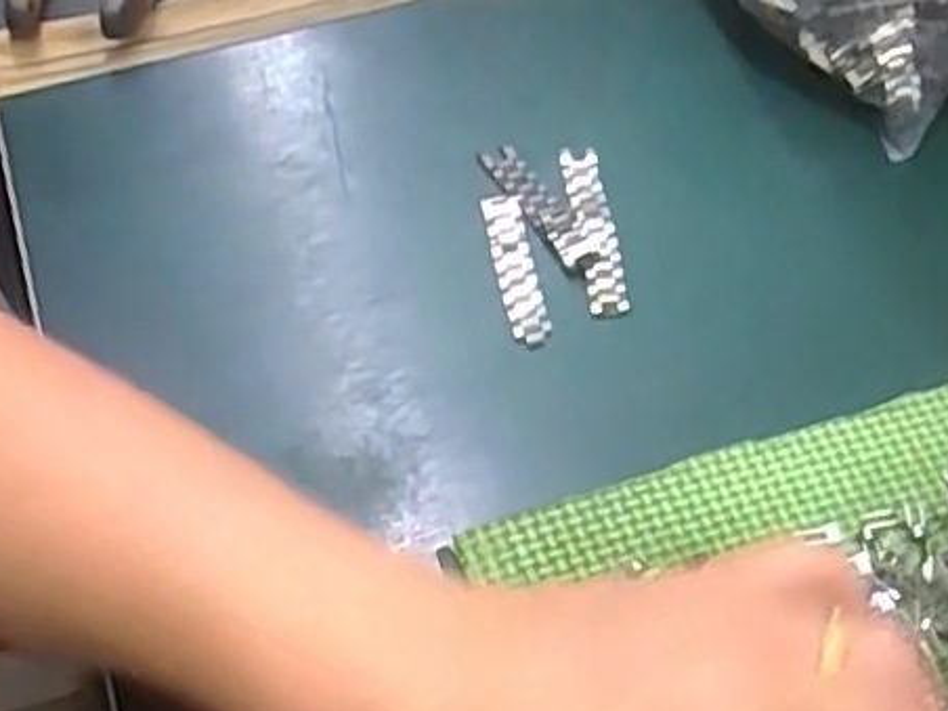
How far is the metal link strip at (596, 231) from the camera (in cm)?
40.4
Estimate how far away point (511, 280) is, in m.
0.389
